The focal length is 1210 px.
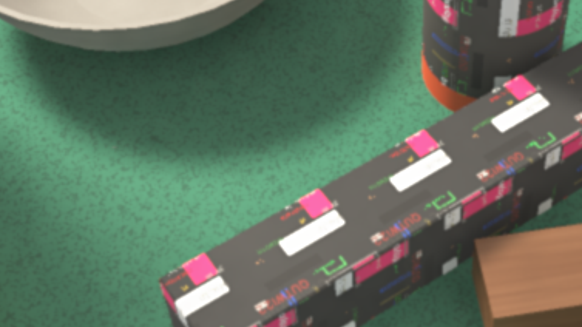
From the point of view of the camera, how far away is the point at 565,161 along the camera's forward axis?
0.493 metres

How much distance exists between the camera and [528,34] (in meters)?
0.503

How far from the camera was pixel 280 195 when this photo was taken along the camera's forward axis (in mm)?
532

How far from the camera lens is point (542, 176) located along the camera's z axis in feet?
1.611

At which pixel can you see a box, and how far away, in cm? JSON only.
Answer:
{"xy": [399, 221], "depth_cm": 46.5}

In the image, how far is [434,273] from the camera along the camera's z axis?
0.495m

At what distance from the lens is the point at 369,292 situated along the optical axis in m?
0.473

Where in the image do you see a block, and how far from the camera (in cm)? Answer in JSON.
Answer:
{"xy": [567, 283], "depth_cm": 46.5}
